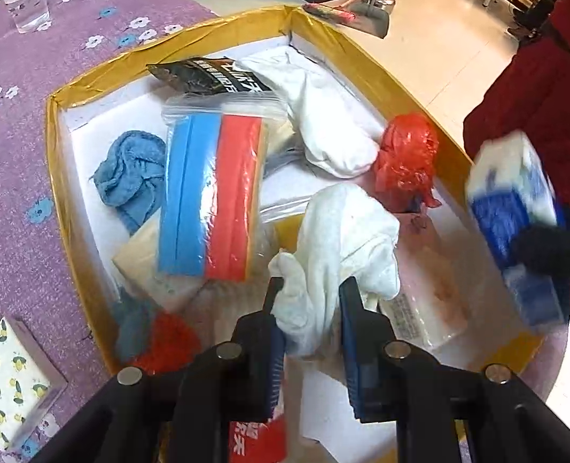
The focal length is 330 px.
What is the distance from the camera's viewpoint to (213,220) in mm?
150

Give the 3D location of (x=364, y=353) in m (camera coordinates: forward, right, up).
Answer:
(0.081, 0.020, -0.032)

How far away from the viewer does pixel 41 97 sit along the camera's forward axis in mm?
233

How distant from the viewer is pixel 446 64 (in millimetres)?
1625

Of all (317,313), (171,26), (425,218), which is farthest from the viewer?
(171,26)

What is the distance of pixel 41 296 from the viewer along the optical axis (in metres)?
0.169

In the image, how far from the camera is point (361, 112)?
0.244m

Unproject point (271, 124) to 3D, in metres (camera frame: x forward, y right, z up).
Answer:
(0.177, -0.008, 0.060)

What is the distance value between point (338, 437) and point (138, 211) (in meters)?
0.169

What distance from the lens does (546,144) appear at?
0.896ft

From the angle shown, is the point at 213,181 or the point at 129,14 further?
the point at 129,14

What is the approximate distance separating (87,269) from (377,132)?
22.0cm

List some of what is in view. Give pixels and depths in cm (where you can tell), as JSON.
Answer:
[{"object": "blue cloth", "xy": [129, 166], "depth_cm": 16.6}, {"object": "bunched white cloth", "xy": [345, 246], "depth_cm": 11.6}, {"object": "yellow-rimmed white box", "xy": [62, 182], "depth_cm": 16.9}, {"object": "plastic cup", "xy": [26, 1]}, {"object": "pink tissue pack", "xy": [426, 289], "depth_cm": 15.1}, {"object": "yellow-patterned tissue packet", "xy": [9, 380]}]

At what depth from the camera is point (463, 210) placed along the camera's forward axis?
0.206 meters

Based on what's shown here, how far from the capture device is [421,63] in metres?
1.578

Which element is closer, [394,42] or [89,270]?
[89,270]

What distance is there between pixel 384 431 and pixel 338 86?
0.257 m

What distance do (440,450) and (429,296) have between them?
0.111 meters
